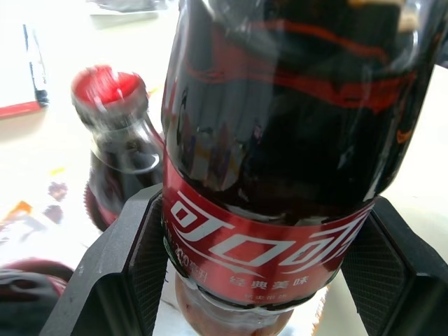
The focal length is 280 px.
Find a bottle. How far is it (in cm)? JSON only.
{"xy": [109, 98], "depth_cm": 10.2}
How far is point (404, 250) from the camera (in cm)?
6.1
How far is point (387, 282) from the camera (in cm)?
6.3
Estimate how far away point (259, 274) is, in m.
0.061
